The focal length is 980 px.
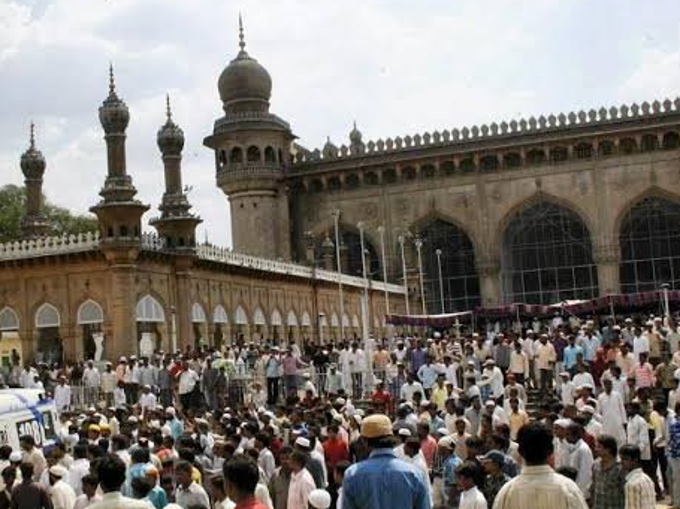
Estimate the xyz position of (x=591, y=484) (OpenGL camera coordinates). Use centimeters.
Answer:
(214, -197, -853)

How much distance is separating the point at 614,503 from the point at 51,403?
362 inches

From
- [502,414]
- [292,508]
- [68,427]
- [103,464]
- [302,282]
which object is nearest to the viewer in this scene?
[103,464]

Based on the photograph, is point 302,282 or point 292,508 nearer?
point 292,508

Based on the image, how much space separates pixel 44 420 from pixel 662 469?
329 inches

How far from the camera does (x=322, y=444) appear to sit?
10.5 meters

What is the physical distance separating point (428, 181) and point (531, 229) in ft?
17.6

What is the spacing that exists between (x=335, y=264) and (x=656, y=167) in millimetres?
15138

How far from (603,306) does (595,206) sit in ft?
43.1

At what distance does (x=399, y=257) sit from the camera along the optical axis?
1889 inches

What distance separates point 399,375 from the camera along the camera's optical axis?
19610mm

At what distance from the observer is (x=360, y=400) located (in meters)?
20.5

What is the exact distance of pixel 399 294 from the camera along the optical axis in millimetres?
45842

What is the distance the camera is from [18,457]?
9.71 meters

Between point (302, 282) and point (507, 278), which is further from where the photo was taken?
point (507, 278)

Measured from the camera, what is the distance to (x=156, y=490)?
7.66 m

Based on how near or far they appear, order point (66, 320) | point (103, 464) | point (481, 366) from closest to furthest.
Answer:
point (103, 464), point (481, 366), point (66, 320)

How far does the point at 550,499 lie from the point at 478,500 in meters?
2.42

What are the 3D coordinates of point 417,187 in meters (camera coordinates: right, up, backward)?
(3.73, 3.25, -47.49)

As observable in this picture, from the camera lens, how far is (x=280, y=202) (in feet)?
157

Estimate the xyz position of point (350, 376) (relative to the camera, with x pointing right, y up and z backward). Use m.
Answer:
(0.22, -2.63, -21.11)

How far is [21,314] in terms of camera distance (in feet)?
81.6

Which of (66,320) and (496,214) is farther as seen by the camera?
(496,214)
